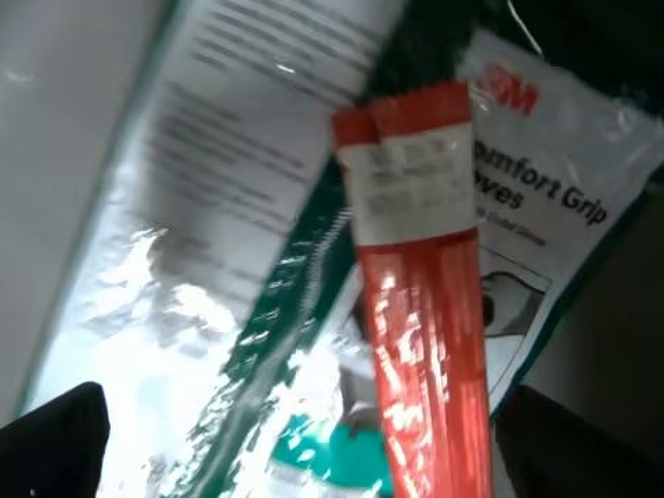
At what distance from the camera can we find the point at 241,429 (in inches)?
5.18

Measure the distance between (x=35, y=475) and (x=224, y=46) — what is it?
9.8 centimetres

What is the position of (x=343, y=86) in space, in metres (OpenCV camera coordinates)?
(0.003, -0.040, 0.111)

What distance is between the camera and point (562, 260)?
0.420 ft

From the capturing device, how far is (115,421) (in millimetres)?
130

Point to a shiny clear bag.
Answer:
(212, 165)

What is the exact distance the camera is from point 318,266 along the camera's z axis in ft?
0.397

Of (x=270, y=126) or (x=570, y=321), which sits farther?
(x=570, y=321)

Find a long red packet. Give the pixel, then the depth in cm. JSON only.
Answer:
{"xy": [421, 277], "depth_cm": 11.2}

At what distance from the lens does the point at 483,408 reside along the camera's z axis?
12.4 centimetres

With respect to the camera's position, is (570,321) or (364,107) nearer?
(364,107)

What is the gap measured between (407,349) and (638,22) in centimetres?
9.7

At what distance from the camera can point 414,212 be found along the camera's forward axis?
4.29 inches

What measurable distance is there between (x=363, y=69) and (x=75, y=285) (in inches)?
3.84

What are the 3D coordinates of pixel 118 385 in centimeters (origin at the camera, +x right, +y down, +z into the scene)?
(-6.3, 4.0, 12.8)

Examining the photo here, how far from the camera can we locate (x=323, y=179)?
0.116m

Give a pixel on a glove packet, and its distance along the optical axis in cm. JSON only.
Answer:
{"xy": [559, 194], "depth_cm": 12.1}

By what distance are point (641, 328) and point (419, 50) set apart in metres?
0.100

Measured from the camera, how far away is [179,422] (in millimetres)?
130
